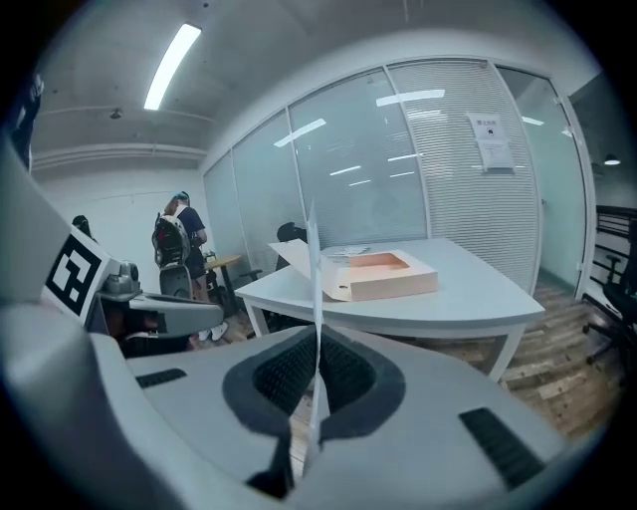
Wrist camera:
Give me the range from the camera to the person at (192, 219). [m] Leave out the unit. 1.17
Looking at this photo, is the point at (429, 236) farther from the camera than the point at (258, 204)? no
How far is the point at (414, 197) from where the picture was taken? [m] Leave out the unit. 1.01
